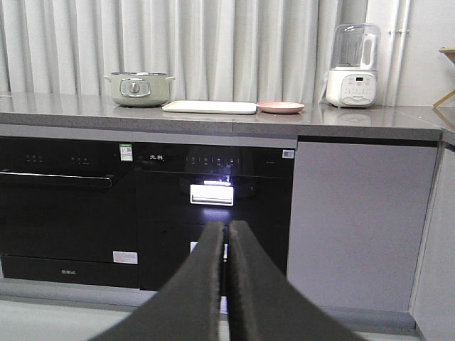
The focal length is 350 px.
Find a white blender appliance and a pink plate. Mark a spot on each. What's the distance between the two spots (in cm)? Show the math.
White blender appliance: at (352, 72), depth ~ 155.0 cm
Pink plate: at (267, 106), depth ~ 141.5 cm
Gap across the image ~ 42.4 cm
Depth gap = 155.0 - 141.5 = 13.5 cm
Total distance = sqrt(gap across the image**2 + depth gap**2) = sqrt(42.4**2 + 13.5**2) = 44.5 cm
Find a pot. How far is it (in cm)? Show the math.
Pixel: (133, 89)
Edges: (111, 89), (168, 89)
Size in pixels = 168 - 111 = 57 px
Actual size ~ 24.6 cm
Depth = focal length * actual size / size in pixels = 350 * 24.6 / 57 = 151.1 cm
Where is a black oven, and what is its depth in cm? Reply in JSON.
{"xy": [68, 217], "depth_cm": 140.6}
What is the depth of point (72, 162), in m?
1.33
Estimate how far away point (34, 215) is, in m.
1.42
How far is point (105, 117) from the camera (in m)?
1.28
